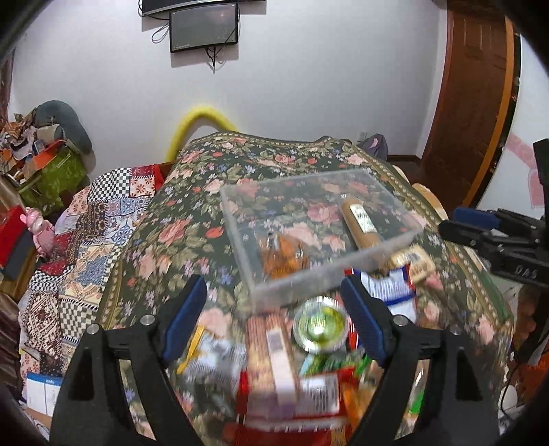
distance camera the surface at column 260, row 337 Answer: roughly 18.9 centimetres
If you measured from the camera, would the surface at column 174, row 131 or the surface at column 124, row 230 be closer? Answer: the surface at column 124, row 230
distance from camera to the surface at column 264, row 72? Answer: roughly 109.9 centimetres
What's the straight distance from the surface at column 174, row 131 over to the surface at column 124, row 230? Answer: roughly 85.9 centimetres
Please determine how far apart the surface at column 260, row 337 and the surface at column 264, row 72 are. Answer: roughly 140.5 centimetres
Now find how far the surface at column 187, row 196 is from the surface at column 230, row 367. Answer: roughly 35.1 centimetres
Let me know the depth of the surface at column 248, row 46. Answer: roughly 95.3 centimetres
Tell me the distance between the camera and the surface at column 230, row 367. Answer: roughly 16.6 centimetres
